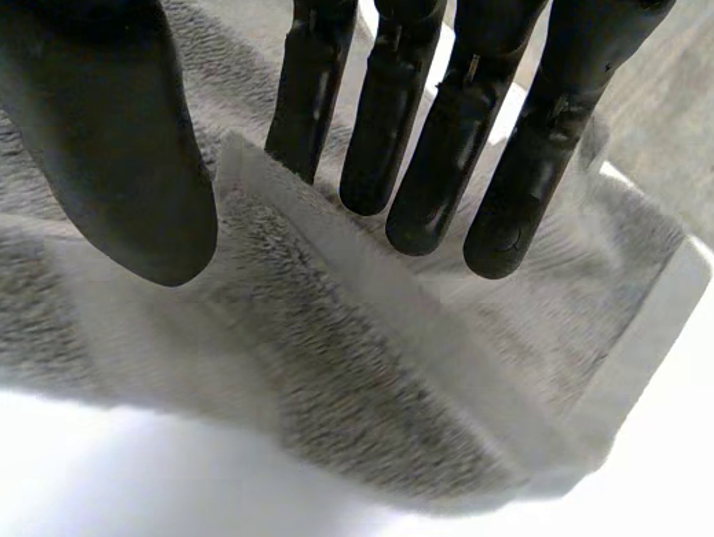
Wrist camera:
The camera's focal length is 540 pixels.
Question: Find the distance between pixel <698, 143> and the camera.
(1) 12.7 inches (2) 21.6 inches
Answer: (2)

Question: What distance separates pixel <694, 70> from pixel <661, 77>?
(1) 1.6 inches (2) 1.1 inches
Answer: (2)

Question: Kindly provide the distance between pixel <637, 143> and pixel <698, 143>.
(1) 1.0 inches (2) 2.2 inches
Answer: (2)

